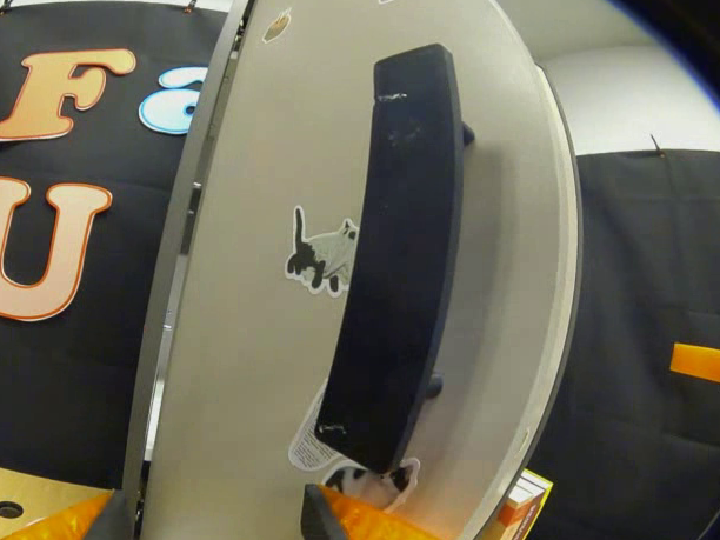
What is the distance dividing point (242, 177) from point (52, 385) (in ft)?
2.004

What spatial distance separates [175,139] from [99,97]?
0.214m

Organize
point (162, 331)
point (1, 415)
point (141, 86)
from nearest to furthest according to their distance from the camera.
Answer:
point (162, 331)
point (1, 415)
point (141, 86)

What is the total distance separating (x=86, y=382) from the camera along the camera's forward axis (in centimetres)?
52.2

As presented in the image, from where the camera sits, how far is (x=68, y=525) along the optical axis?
2.48 inches

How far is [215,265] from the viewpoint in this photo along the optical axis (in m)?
0.250

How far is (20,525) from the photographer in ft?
0.864

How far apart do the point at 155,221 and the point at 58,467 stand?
2.033 ft

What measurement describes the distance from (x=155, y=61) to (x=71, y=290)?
0.624 meters

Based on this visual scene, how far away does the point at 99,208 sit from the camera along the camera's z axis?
1.804 feet

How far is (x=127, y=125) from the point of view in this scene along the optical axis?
0.596 m

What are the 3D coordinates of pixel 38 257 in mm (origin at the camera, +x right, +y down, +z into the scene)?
(-556, -50, 489)

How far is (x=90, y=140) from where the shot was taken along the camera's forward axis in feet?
1.813

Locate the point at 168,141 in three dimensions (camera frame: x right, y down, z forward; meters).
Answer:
(-0.344, -0.301, 0.632)

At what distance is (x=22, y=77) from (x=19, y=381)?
772mm

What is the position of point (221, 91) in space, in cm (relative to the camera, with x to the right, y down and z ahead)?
(-10.8, -19.4, 30.0)

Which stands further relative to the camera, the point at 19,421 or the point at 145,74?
the point at 145,74

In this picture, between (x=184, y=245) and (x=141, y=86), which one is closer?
(x=184, y=245)

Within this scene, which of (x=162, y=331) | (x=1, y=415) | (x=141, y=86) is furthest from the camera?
(x=141, y=86)

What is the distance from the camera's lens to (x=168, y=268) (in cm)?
26.8

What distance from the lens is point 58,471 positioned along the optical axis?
470 mm

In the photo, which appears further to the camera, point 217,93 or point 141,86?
point 141,86

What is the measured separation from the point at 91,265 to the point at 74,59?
583 millimetres
